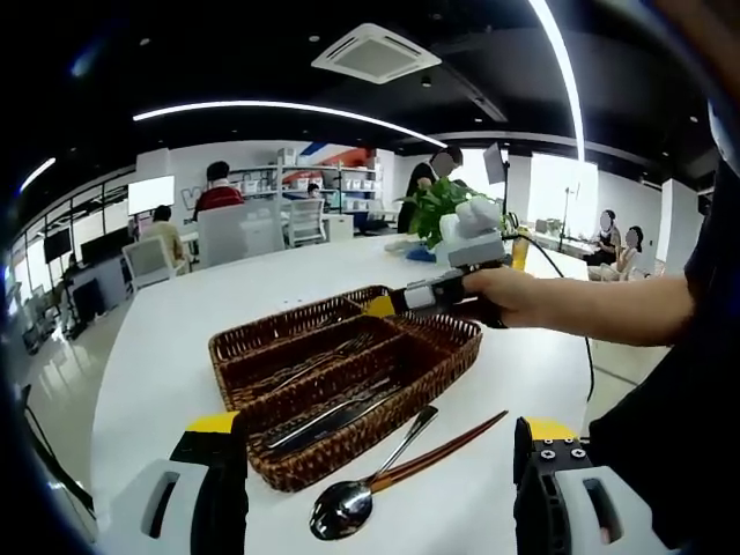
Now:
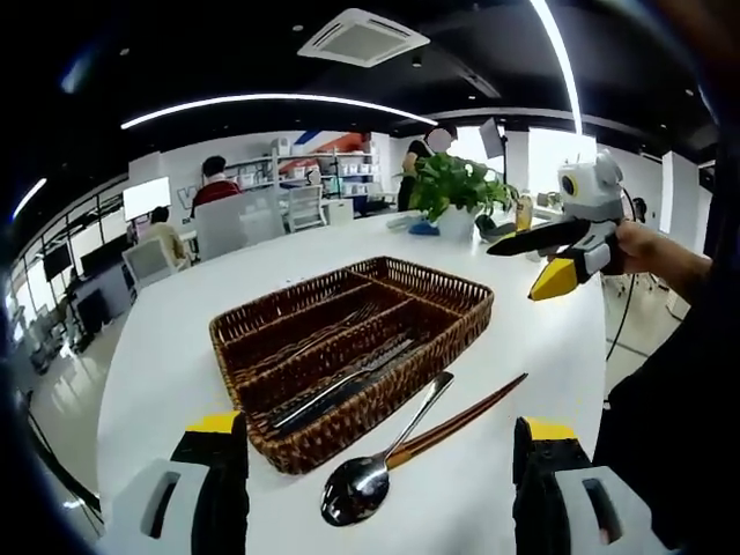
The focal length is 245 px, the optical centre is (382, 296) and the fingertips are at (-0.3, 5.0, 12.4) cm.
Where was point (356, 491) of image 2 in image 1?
[343, 510]
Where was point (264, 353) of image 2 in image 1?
[260, 374]
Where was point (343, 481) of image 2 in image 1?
[331, 500]
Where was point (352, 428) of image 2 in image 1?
[341, 454]
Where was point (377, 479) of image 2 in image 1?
[361, 501]
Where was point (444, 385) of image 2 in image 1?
[429, 419]
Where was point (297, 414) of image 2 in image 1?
[291, 437]
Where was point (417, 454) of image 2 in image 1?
[399, 481]
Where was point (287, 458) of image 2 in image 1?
[281, 477]
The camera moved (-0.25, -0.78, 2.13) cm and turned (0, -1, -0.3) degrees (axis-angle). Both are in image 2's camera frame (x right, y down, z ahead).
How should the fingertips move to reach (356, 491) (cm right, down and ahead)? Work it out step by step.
Match in image 1: (343, 510)
Lens distortion: too large to triangulate
Estimated depth ≈ 14.4 cm
Right of the camera ≈ -2.0 cm
Down from the camera ≈ 15.1 cm
Offset = (right, down, depth) - fingertips = (-2.0, 15.1, 14.4) - (-0.3, 5.0, 12.4) = (-1.7, 10.1, 2.0) cm
Between the fingers? no
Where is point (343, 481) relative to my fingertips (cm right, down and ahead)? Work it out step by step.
Match in image 1: (331, 500)
Lens distortion: too large to triangulate
Estimated depth ≈ 15.2 cm
Right of the camera ≈ -3.1 cm
Down from the camera ≈ 14.7 cm
Offset = (right, down, depth) - fingertips = (-3.1, 14.7, 15.2) - (-0.3, 5.0, 12.4) = (-2.8, 9.7, 2.8) cm
Between the fingers? no
